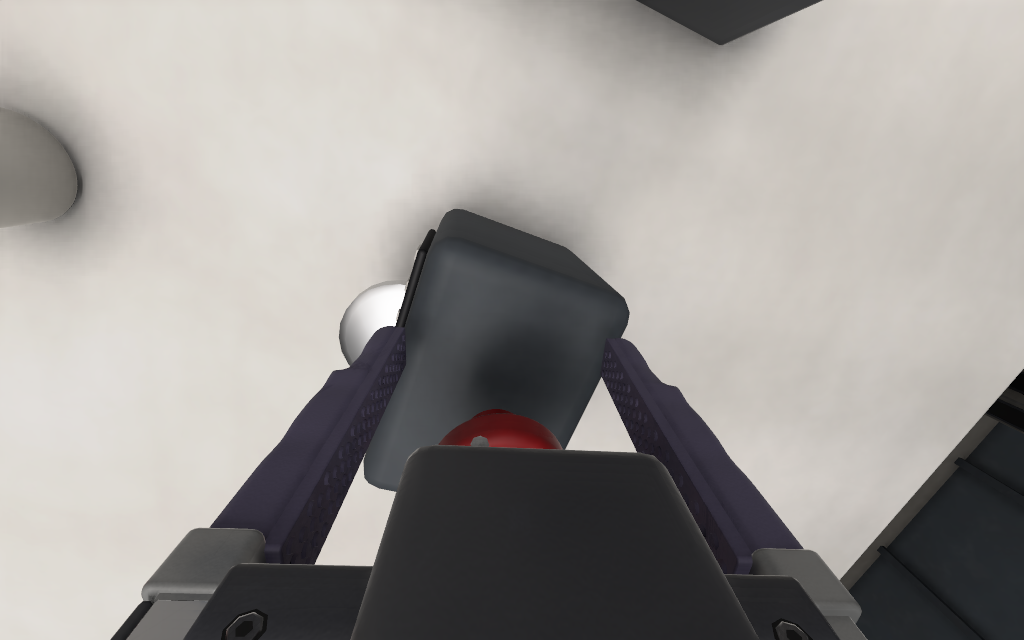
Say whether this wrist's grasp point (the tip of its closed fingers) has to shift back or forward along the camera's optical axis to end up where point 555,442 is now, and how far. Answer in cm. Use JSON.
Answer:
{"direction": "back", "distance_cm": 2.1}

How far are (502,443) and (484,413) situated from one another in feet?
0.116

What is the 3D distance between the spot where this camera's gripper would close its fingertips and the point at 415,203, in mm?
161

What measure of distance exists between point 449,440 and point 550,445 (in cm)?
3.5

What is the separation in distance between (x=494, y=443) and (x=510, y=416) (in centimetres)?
1.3

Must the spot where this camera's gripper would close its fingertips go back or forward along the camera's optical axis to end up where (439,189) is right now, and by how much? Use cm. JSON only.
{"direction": "forward", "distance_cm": 11.3}

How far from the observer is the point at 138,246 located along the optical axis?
0.275 metres

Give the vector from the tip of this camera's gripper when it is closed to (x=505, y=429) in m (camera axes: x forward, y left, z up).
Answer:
(-0.030, 0.000, -0.024)

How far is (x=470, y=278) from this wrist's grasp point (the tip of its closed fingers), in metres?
0.034

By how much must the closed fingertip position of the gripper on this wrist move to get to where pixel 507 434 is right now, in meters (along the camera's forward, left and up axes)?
(-0.032, -0.001, -0.025)

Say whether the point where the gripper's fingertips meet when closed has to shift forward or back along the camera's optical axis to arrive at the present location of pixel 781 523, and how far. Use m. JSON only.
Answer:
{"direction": "back", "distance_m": 0.086}

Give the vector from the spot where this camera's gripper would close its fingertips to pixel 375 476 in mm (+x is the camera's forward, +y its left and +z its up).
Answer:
(38, 66, -66)

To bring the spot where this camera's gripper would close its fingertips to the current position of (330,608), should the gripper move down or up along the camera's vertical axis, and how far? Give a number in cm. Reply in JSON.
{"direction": "down", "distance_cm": 2.3}

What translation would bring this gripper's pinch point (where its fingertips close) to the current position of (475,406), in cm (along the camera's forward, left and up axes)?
(2.8, 1.5, -2.9)

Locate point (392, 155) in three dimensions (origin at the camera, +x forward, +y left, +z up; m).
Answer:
(0.271, 0.079, 0.109)

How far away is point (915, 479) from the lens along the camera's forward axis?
0.436m

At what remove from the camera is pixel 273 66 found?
0.246 m

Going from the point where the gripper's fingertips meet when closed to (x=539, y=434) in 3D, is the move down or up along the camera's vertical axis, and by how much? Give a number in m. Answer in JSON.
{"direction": "down", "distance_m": 0.027}

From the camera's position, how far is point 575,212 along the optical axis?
29.6cm

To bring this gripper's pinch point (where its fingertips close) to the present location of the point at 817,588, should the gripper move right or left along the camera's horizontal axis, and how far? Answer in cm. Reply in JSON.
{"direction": "right", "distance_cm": 5.3}
